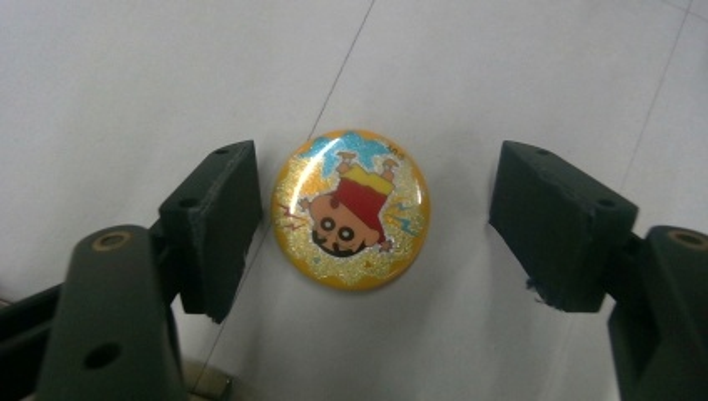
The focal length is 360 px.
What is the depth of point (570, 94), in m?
0.111
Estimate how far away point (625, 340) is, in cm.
6.2
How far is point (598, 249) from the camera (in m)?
0.065
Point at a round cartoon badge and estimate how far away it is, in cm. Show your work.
Position in the image: (349, 209)
Opposite edges: (351, 131), (351, 288)
Size in pixels = 288 - 131 = 157 px
True size ≈ 4.3 cm
Distance = focal length * true size / size in pixels = 360 * 4.3 / 157 = 9.9 cm
